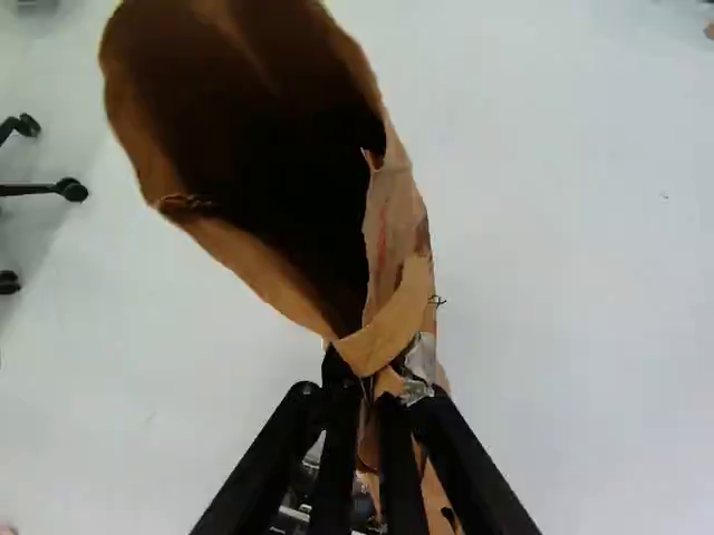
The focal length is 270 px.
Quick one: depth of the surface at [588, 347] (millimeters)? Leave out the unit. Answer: 839
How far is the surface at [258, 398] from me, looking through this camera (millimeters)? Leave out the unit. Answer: 807
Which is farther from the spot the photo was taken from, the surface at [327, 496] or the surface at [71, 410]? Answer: surface at [71, 410]
